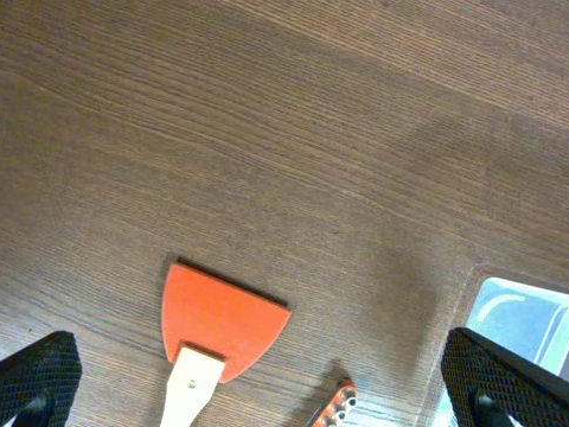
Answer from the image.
Prompt: Should you shift left or right to be lined up with the orange scraper?
Response: Left for the orange scraper.

Prompt: 3 in forward along the gripper axis — would that still leave it short of the orange scraper? (Y/N)
Response: Y

